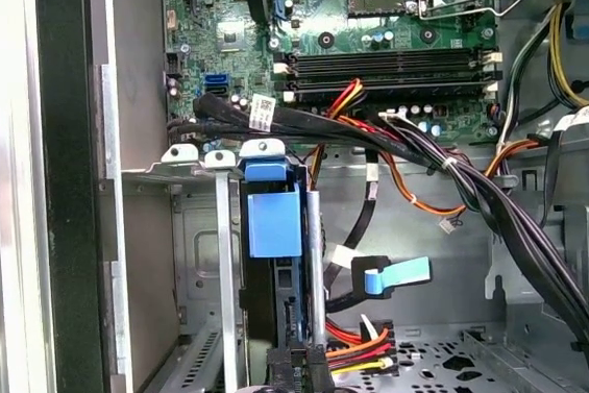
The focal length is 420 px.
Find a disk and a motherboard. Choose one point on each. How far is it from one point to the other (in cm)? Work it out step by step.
Disk: pixel (274, 220), depth ≈ 16.8 cm
Motherboard: pixel (358, 11), depth ≈ 30.2 cm
Offset across the image ≈ 16.0 cm
Depth offset = 30.2 − 16.8 = 13.4 cm
Distance = √(offset across the image² + depth offset²) = √(16.0² + 13.4²) = 20.9 cm
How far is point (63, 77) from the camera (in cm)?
15.3
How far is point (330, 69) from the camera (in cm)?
29.6
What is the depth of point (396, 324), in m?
0.33
